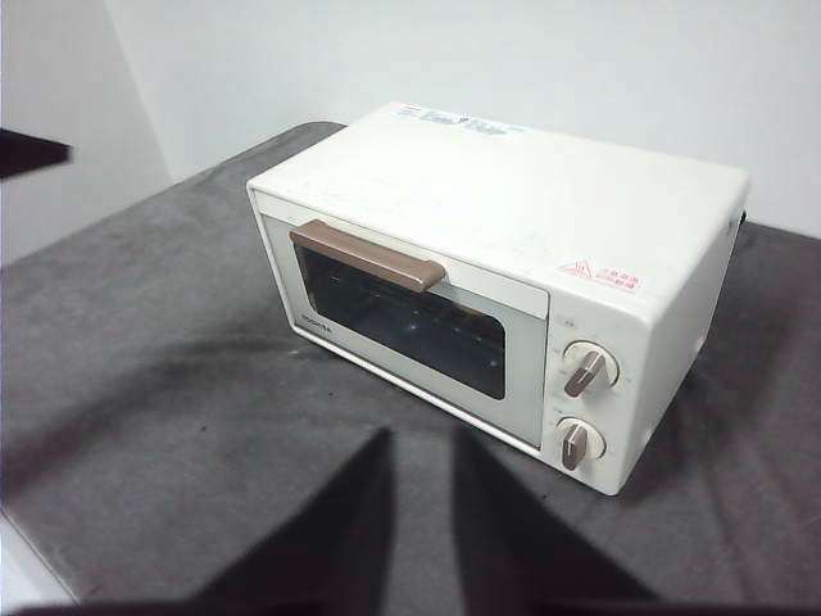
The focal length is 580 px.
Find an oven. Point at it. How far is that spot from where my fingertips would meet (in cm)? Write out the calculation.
Where the fingertips would meet: pixel (425, 445), depth ≈ 12.3 cm
Oven: pixel (539, 194), depth ≈ 44.8 cm
Ahead = object depth - fingertip depth = 44.8 - 12.3 = 32.5 cm
Right of the fingertips ≈ 9.1 cm
Down from the fingertips ≈ -11.6 cm
Distance = sqrt(ahead^2 + right^2 + down^2) = sqrt(32.5^2 + 9.1^2 + (-11.6)^2) = 35.7 cm
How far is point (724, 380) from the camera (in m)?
0.554
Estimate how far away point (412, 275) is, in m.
0.402
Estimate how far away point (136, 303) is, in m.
0.723
